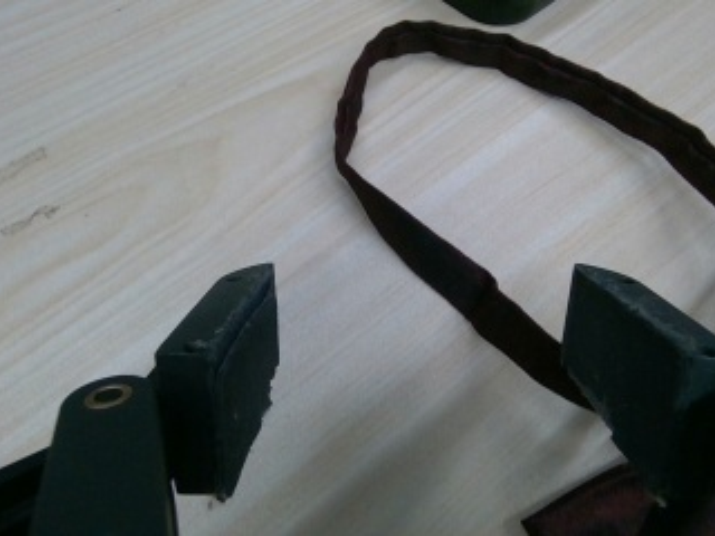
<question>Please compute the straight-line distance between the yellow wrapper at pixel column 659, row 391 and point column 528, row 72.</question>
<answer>Not visible.</answer>
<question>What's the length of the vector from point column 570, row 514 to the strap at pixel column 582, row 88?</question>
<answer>0.141 m.</answer>
